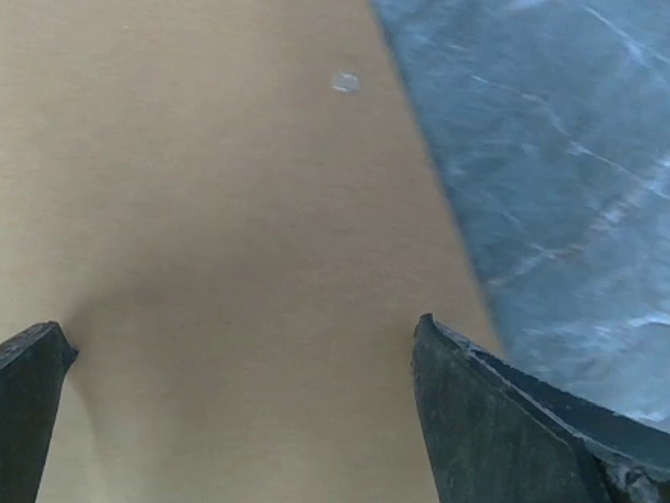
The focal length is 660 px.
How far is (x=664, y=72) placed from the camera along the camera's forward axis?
15.7cm

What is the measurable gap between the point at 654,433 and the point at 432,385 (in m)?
0.052

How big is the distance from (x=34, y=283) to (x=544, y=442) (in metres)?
0.137

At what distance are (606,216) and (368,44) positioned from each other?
0.069 meters

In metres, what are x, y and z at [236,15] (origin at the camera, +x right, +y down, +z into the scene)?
(-0.026, -0.061, 0.170)

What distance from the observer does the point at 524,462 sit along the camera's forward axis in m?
0.095

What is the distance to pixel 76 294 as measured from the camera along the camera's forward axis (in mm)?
170

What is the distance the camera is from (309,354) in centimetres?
16.9

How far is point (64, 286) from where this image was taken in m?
0.170

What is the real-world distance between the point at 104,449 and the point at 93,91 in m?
0.097

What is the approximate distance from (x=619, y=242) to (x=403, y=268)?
0.048 m

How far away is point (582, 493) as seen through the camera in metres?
0.080

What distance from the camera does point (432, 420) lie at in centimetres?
13.8

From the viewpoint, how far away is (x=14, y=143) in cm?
17.0

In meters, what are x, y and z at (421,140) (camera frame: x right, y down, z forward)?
(0.020, -0.027, 0.165)

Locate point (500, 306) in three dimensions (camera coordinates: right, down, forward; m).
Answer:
(0.039, 0.013, 0.164)

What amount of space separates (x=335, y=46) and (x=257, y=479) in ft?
0.372

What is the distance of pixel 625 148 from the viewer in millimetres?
159
